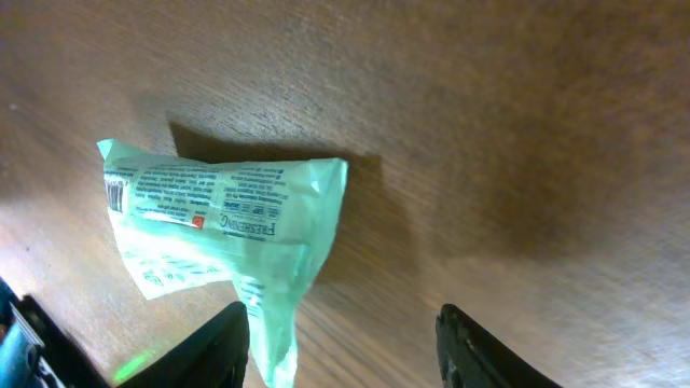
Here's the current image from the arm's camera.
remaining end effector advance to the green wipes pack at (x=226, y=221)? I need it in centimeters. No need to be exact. 4
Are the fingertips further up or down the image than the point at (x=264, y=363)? up
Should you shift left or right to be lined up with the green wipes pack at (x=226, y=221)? left
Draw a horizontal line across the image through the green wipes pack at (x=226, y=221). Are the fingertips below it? yes
